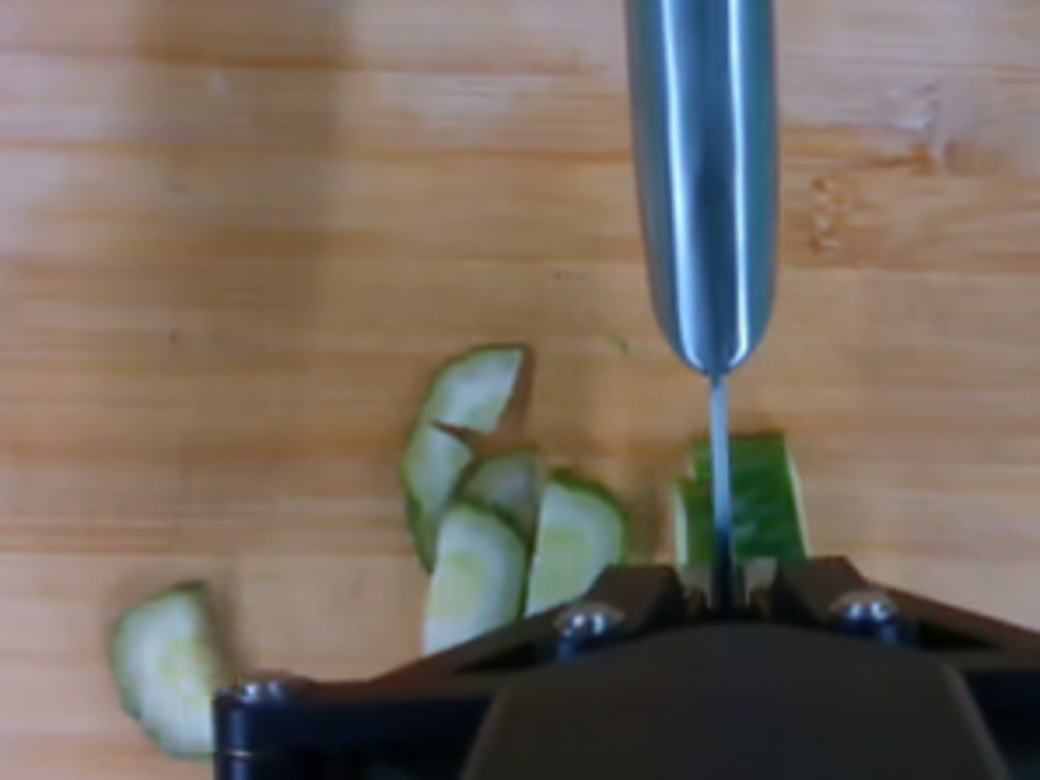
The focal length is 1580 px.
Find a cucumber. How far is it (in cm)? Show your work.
Location: (162, 645)
Opposite edges: (120, 689), (225, 661)
Size in pixels = √((225 - 120)² + (689 - 661)²) = 109 px
Physical size ≈ 2.1 cm
Distance from the camera = focal length × physical size / size in pixels = 1580 × 2.1 / 109 = 30.4 cm
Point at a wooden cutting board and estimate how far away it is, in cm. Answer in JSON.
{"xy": [243, 183], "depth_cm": 32.3}
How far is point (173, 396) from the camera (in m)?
0.322
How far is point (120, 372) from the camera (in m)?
0.321
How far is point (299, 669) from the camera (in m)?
0.325
